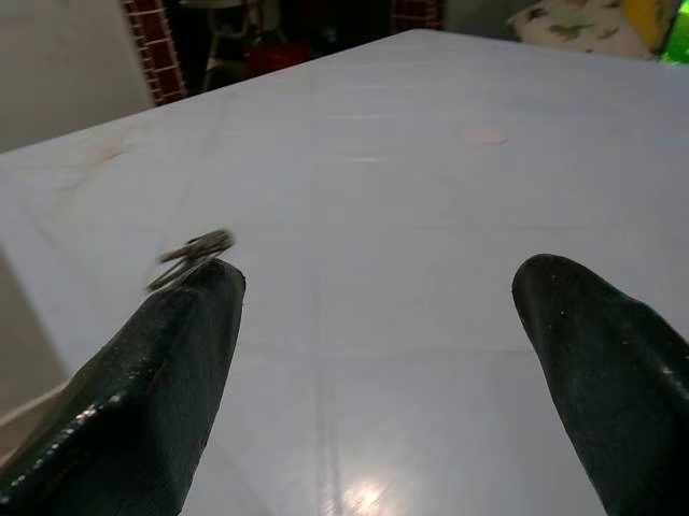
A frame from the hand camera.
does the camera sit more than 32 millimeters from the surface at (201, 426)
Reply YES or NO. YES
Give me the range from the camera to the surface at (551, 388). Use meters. Looks like 0.088 meters.
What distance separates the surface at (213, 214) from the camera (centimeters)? Roughly 33.7 centimeters from the viewpoint.
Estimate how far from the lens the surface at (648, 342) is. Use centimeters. The surface at (648, 342) sits about 6.5 centimeters away.
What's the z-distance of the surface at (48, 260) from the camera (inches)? Looks like 12.0 inches.
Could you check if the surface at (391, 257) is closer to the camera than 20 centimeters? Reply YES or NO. NO
